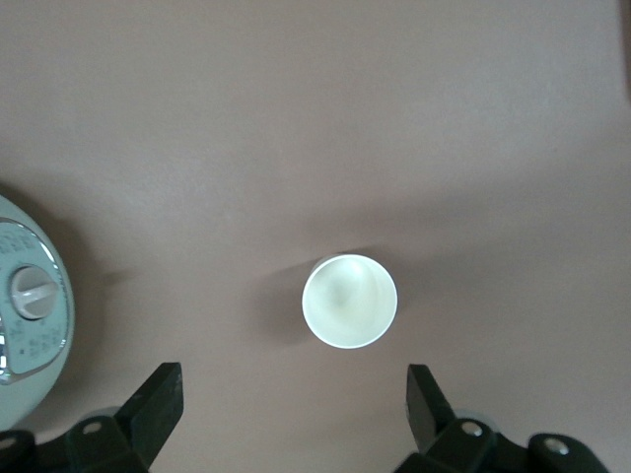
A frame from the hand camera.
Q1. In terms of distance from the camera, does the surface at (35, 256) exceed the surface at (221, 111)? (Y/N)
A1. N

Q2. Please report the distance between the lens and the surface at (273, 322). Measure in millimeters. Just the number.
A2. 386

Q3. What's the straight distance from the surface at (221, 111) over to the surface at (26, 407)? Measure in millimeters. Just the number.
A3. 302

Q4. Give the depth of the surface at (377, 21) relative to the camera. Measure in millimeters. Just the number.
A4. 367

